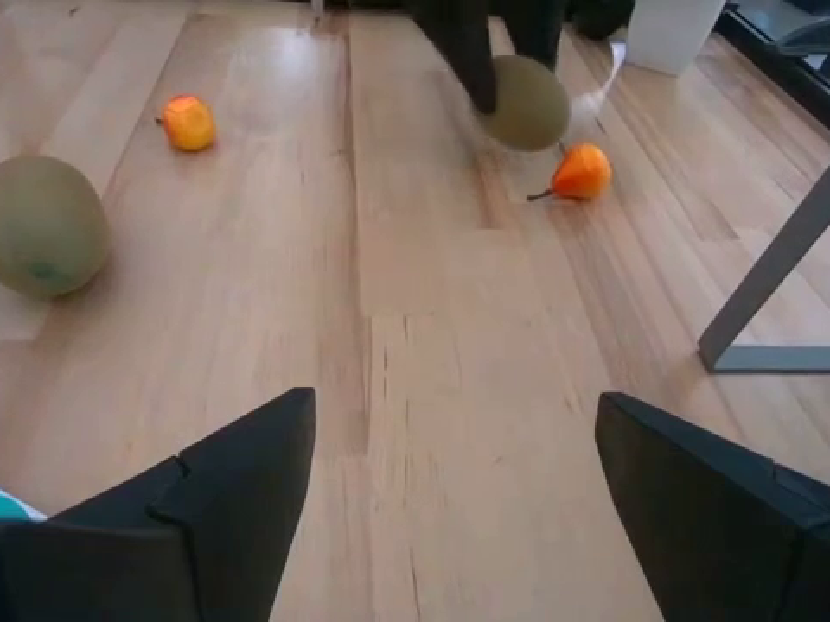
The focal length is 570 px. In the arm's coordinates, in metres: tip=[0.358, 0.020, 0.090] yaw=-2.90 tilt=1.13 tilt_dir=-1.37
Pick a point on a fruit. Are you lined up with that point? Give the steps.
Fruit: pixel (33, 218)
Spot straight below the gripper: (420, 596)
Error right in the picture: about -0.160 m
Error up in the picture: about 0.122 m
Picture right, in the arm's axes = (cos(yaw), sin(yaw)) = (cos(-2.90), sin(-2.90)) = (-0.971, -0.239)
Picture up, in the arm's axes = (-sin(yaw), cos(yaw)) = (0.239, -0.971)
Move = error right * picture right + error up * picture up = -0.160 * (-0.971, -0.239) + 0.122 * (0.239, -0.971) = (0.185, -0.080) m
New position = tip + move = (0.358, 0.020) + (0.185, -0.080) = (0.543, -0.060) m
Length of the move = sqrt(0.185^2 + (-0.080)^2) = 0.202 m
Lined up (within 0.02 m)? 0.202 >= 0.02, so no
